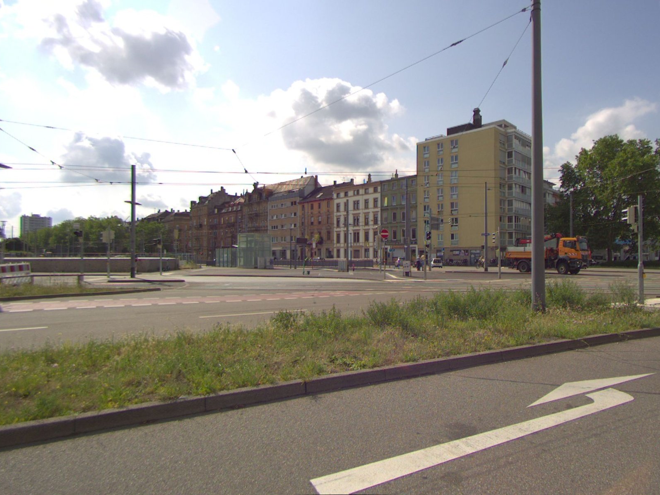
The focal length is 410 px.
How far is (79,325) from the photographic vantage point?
27.6 ft

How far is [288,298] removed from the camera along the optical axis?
13.6 metres

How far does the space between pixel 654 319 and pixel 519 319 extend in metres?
3.01

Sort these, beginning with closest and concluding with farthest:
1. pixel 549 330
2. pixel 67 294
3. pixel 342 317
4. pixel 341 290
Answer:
pixel 549 330 → pixel 342 317 → pixel 67 294 → pixel 341 290

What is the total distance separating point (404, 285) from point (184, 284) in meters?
10.9

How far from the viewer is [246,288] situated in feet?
59.1

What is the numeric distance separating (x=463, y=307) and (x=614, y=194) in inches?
2732

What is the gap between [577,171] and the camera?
66790 millimetres

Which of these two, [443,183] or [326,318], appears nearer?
[326,318]

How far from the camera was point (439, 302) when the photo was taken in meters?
7.58

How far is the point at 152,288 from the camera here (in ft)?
57.5

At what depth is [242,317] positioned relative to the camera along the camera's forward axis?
32.7 feet

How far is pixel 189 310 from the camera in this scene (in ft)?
35.4

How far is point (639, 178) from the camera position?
54374mm

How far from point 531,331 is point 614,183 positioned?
63279 mm

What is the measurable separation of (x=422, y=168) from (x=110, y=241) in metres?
60.3

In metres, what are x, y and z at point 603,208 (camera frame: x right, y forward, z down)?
(41.07, 59.29, -5.68)

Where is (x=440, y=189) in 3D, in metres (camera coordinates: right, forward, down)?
(20.31, 73.84, -10.28)

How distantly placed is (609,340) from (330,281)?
54.1 ft

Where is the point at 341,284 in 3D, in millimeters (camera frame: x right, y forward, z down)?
(583, 20359, 1771)

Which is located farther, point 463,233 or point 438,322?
point 463,233

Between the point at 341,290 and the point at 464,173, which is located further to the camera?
the point at 464,173

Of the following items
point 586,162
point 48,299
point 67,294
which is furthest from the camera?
point 586,162
